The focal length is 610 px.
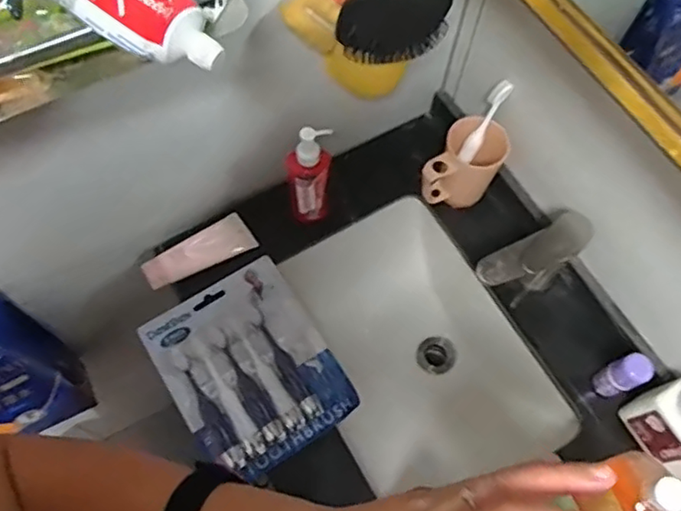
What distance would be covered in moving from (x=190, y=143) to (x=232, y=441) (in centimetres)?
35.7

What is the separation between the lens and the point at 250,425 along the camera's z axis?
73.1 centimetres

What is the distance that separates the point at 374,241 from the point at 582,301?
0.951 ft

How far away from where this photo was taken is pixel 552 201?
2.599 ft

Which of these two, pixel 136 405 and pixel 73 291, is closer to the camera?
pixel 73 291

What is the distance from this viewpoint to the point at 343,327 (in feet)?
2.895

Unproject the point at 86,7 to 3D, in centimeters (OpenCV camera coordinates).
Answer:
(-14.4, -14.1, 34.6)

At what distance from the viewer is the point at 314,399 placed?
0.742 metres

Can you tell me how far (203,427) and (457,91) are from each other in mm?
565

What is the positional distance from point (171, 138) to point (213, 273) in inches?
7.73

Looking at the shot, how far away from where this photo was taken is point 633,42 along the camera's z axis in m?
1.107

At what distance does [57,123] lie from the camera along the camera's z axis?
1.920ft

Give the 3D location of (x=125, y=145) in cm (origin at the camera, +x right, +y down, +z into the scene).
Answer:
(-23.7, -12.1, 67.4)

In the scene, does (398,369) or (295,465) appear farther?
(398,369)

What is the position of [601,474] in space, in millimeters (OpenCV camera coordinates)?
(134, 112, 314)

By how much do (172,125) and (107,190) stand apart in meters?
0.116

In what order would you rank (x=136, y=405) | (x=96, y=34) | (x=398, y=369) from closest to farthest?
(x=96, y=34)
(x=398, y=369)
(x=136, y=405)

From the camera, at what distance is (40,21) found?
369 millimetres

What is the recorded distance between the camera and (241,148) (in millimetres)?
779

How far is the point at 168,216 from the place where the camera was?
819 mm

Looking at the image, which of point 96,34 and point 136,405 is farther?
point 136,405

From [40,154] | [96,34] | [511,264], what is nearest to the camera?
[96,34]

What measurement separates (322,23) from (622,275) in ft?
1.555
